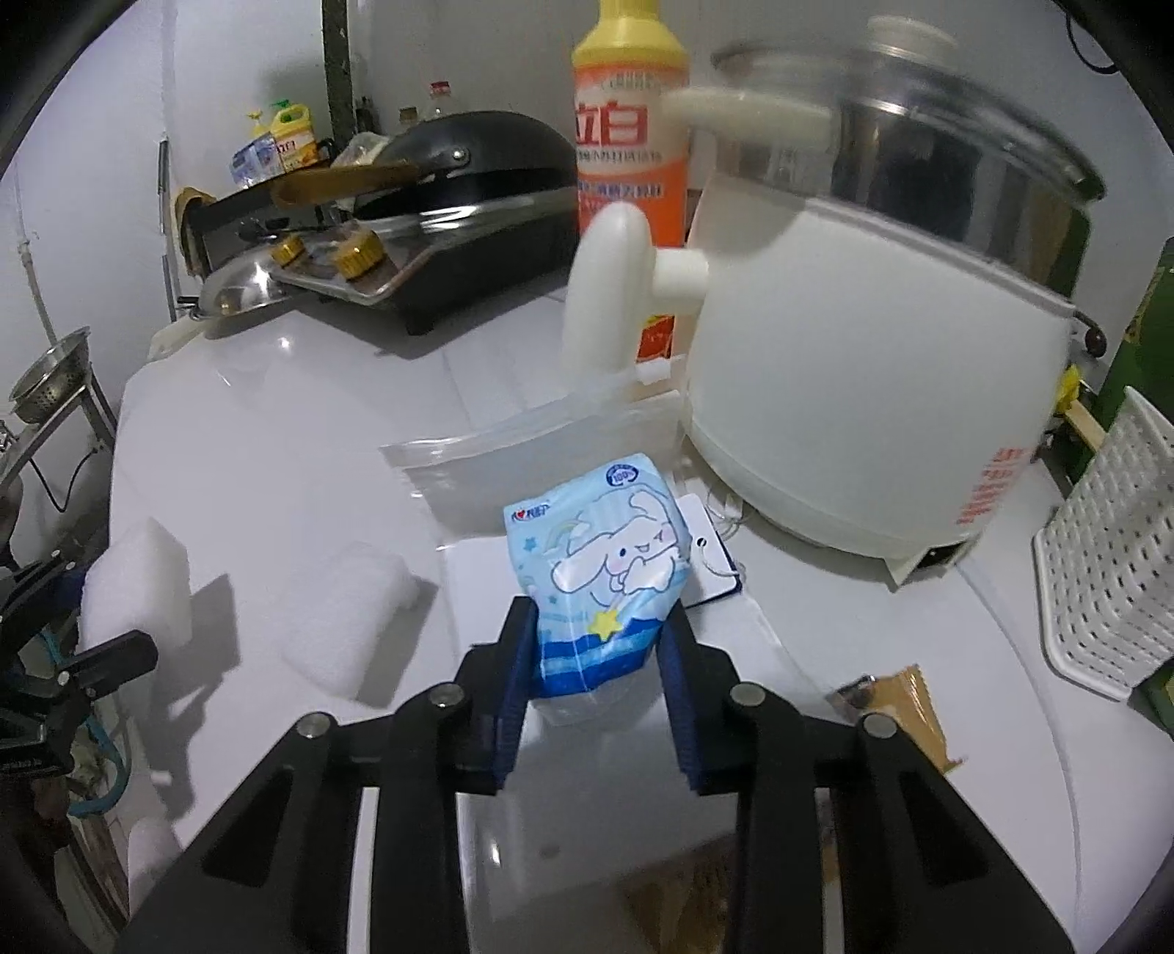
Would moving the gripper leftward in the image take it from the blue cartoon-printed packet at <610, 573> toward the white cooker? Answer: No.
If the blue cartoon-printed packet at <610, 573> drifted to the right in the image, would it gain clearance from the white cooker? Answer: No.
If the photo is rotated 90 degrees clockwise, which ends up farther left: the white cooker or the blue cartoon-printed packet at <610, 573>? Answer: The blue cartoon-printed packet.
If a gradient fades the image to black at its bottom edge, which of the blue cartoon-printed packet at <610, 573> or the white cooker would be dimmed more? Answer: The blue cartoon-printed packet.
